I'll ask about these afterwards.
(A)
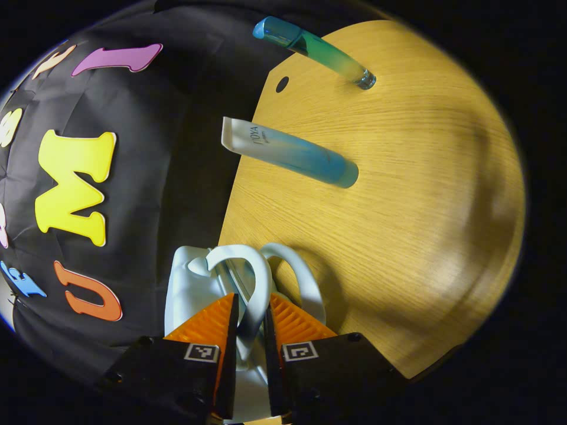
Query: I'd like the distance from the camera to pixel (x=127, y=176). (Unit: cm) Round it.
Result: 34 centimetres
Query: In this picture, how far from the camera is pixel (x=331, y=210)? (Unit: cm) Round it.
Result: 21 centimetres
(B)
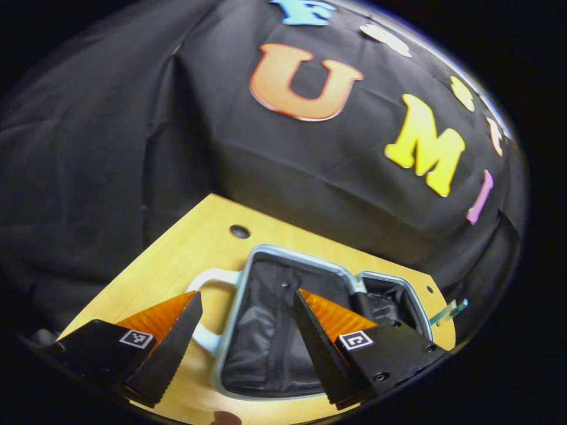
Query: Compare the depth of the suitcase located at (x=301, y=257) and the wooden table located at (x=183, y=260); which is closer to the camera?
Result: the wooden table
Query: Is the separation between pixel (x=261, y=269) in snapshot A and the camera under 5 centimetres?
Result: no
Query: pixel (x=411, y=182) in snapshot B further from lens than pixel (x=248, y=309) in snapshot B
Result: yes
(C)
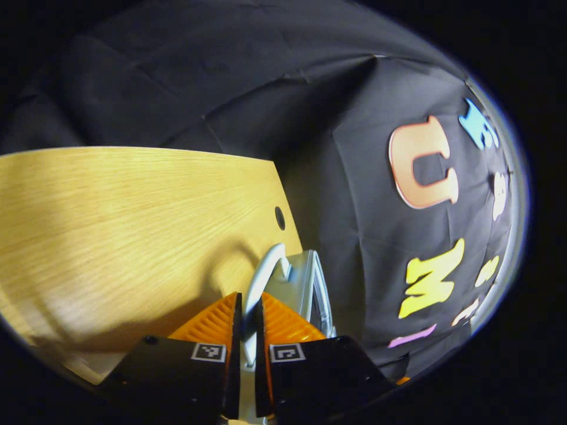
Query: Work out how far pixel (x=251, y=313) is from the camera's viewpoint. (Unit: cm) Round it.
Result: 11 centimetres
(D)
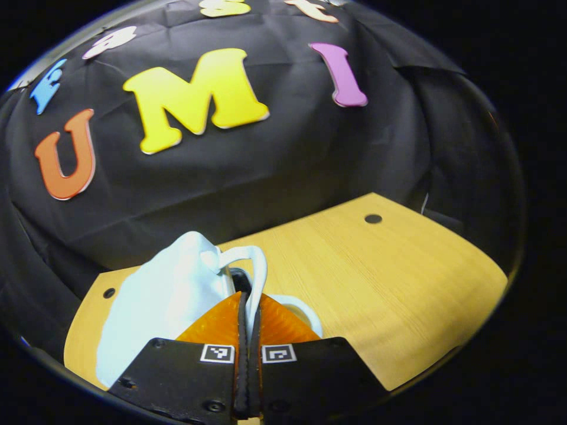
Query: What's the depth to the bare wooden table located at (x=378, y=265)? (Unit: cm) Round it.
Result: 35 centimetres
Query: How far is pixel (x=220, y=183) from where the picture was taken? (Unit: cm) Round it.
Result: 46 centimetres
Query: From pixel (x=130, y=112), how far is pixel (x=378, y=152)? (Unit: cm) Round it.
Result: 78 centimetres
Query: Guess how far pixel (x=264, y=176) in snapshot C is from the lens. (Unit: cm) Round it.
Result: 35 centimetres
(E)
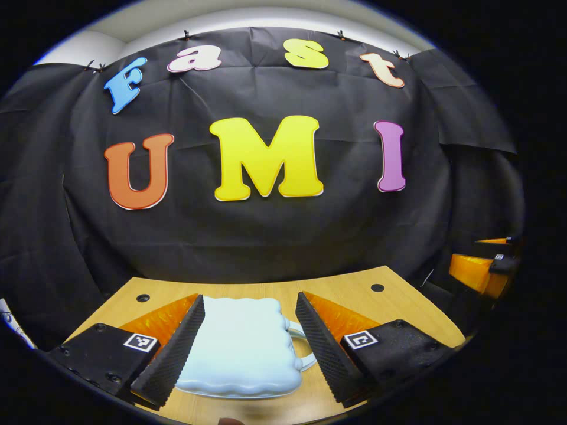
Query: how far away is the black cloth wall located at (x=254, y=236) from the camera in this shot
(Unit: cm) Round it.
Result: 58 centimetres
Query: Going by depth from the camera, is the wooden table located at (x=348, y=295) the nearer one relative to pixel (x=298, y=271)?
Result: yes
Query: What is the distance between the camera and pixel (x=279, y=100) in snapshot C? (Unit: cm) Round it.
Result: 43 centimetres
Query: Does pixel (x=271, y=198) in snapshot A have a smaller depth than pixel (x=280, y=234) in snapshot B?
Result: yes
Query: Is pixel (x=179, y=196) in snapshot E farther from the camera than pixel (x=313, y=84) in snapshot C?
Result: yes
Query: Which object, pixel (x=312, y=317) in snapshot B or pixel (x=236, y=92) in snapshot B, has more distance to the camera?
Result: pixel (x=236, y=92) in snapshot B
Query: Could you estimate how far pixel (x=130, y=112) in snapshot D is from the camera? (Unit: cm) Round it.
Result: 31 centimetres
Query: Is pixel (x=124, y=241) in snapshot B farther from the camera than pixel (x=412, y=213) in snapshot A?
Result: yes
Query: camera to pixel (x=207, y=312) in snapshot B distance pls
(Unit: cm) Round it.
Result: 20 centimetres
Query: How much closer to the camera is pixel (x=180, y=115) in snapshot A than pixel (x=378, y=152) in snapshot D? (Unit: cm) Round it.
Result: 20 centimetres
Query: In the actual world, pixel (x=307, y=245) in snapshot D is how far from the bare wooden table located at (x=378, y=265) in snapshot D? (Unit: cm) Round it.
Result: 19 centimetres
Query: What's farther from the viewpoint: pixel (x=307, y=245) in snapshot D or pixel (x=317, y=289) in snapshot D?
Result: pixel (x=307, y=245) in snapshot D
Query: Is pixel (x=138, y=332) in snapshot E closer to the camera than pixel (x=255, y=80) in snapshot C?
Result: yes
